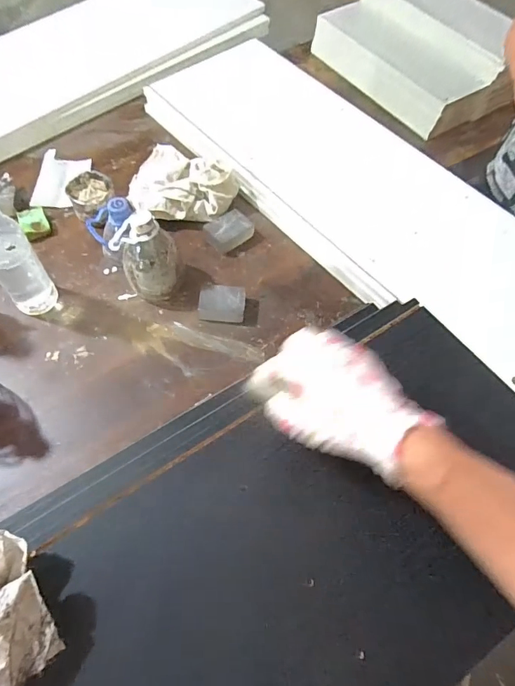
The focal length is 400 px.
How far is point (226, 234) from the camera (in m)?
0.66
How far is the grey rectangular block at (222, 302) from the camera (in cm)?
62.0
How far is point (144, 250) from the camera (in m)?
0.56
